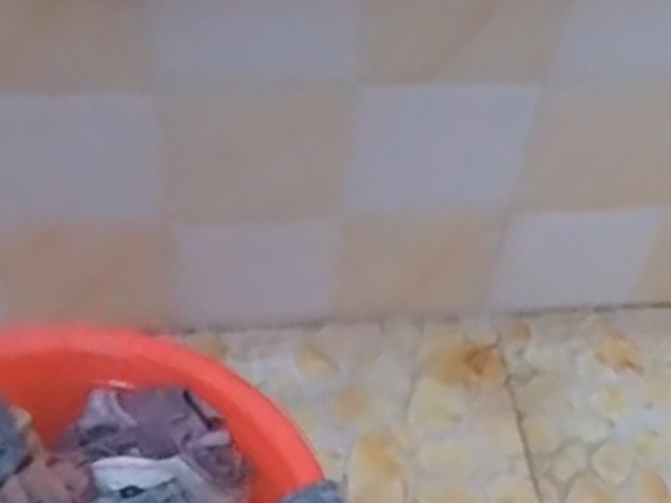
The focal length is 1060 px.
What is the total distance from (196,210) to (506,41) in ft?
0.96

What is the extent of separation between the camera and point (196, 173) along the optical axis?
33.88 inches

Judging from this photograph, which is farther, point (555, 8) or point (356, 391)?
point (356, 391)

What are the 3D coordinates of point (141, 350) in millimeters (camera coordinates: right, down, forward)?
(-145, 75, 798)

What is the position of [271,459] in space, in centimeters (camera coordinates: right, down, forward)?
(-4.8, 15.5, 78.5)

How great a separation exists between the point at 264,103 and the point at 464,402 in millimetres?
336

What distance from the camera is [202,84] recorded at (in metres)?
0.77

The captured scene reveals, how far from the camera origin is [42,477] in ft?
2.38

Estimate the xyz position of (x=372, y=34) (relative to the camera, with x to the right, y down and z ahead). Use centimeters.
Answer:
(2.6, -14.7, 74.4)

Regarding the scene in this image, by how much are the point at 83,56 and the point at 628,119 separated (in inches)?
16.23

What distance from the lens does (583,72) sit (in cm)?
79.7

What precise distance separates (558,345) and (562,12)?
358mm

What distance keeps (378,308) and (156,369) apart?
0.868 feet

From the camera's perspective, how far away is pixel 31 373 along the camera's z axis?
78.2cm

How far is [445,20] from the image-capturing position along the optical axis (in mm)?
739

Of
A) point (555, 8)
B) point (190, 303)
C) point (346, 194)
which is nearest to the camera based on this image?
point (555, 8)

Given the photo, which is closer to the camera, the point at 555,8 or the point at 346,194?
the point at 555,8

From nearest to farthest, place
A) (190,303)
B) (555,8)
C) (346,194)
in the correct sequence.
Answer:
(555,8) < (346,194) < (190,303)

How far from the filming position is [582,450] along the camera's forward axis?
0.92m

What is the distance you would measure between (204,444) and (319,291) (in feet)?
0.76

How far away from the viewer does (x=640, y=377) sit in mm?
973

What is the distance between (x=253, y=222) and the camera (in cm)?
90.1

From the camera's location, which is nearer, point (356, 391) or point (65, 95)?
point (65, 95)
